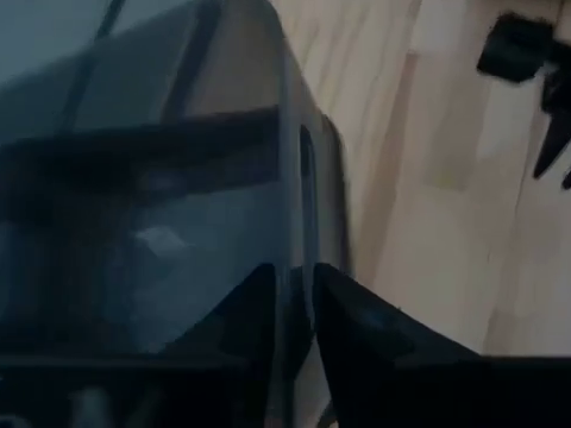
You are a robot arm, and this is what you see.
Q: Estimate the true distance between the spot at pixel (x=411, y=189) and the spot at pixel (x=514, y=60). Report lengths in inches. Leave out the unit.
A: 7.0
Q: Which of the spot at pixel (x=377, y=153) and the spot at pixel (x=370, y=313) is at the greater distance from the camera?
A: spot at pixel (x=377, y=153)
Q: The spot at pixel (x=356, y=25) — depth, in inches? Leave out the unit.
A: 17.9
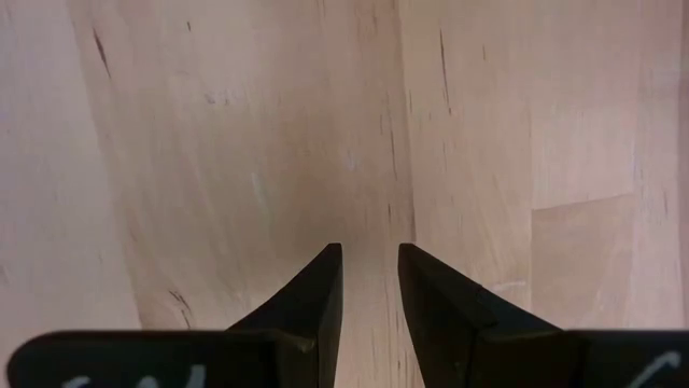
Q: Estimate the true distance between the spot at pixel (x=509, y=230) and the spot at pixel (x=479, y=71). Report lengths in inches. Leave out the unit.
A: 2.3
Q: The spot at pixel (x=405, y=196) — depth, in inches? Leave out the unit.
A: 4.7
